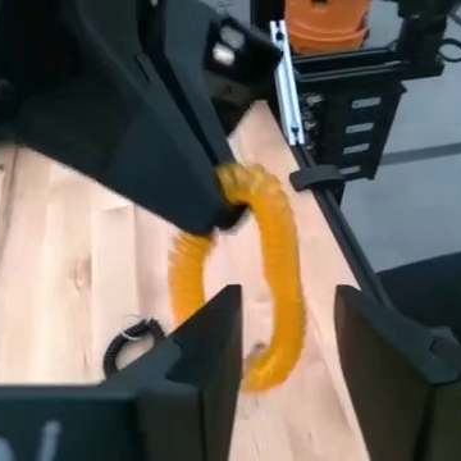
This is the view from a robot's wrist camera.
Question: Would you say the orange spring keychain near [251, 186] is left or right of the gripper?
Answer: left

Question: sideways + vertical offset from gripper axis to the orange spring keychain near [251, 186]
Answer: left: 0.4 inches; up: 1.2 inches

